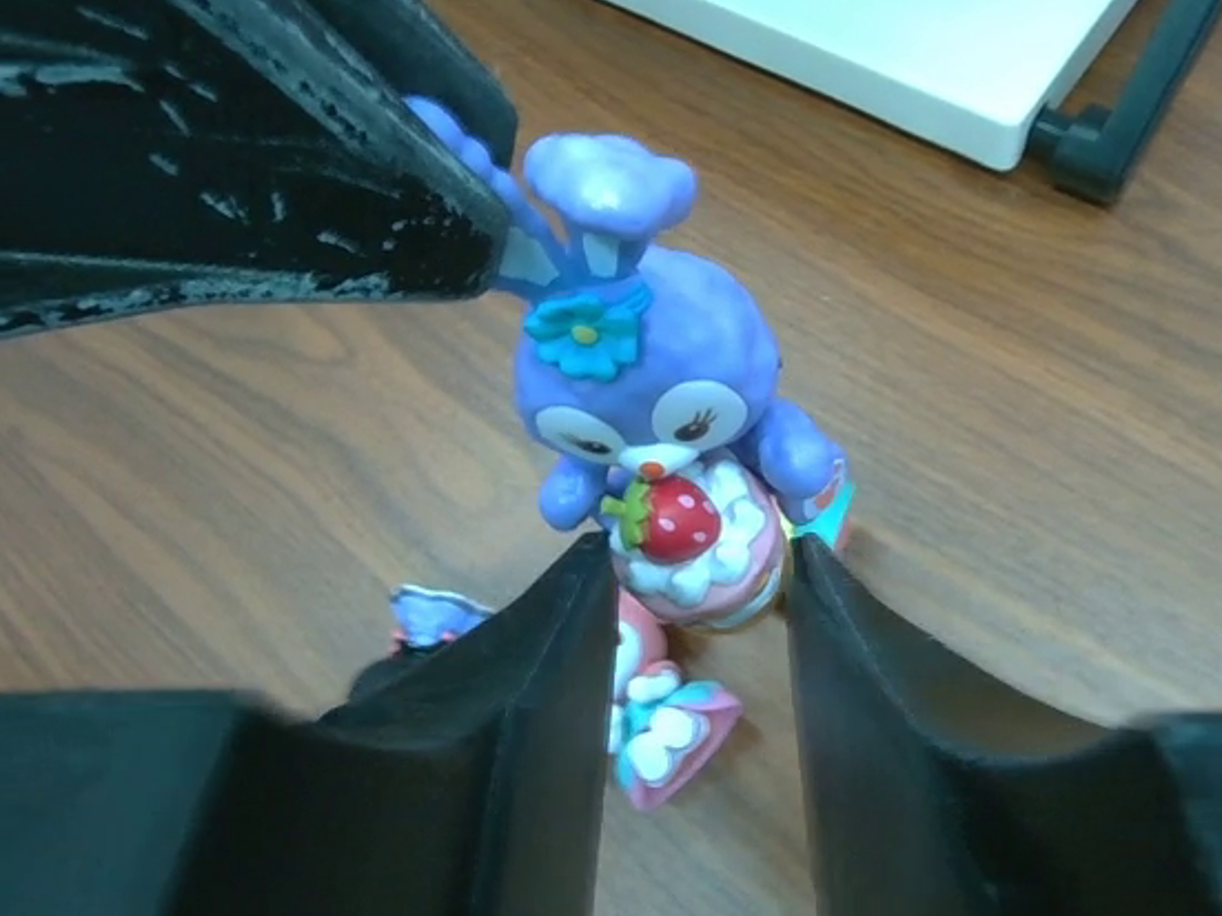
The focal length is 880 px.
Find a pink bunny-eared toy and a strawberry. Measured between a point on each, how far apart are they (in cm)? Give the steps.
Pink bunny-eared toy: pixel (670, 721), depth ~ 21.3 cm
Strawberry: pixel (670, 520), depth ~ 12.2 cm
Gap across the image ~ 5.7 cm
Depth gap = 21.3 - 12.2 = 9.1 cm
Distance = sqrt(gap across the image**2 + depth gap**2) = sqrt(5.7**2 + 9.1**2) = 10.7 cm
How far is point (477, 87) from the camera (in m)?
0.088
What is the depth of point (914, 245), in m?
0.290
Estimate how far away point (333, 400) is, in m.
0.307
